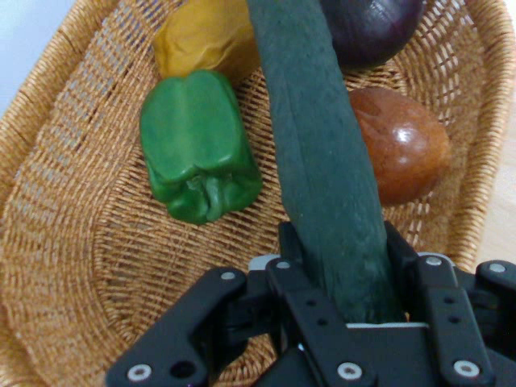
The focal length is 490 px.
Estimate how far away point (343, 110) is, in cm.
17.6
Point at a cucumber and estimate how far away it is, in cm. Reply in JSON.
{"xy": [318, 154], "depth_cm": 16.8}
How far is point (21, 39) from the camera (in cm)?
38.9
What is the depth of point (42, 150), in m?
0.303
